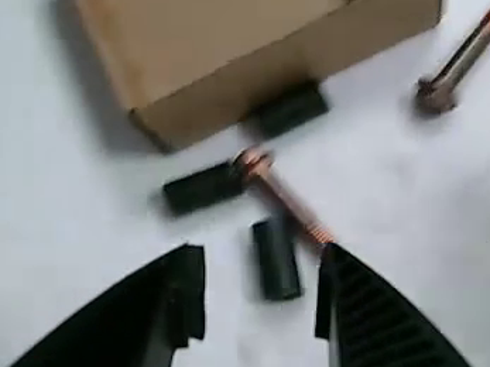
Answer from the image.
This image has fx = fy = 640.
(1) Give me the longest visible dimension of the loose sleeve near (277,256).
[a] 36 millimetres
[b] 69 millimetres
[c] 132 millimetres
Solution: a
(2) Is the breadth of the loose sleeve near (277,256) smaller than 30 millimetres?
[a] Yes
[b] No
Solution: a
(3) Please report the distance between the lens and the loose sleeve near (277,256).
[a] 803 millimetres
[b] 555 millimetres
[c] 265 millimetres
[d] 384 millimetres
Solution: c
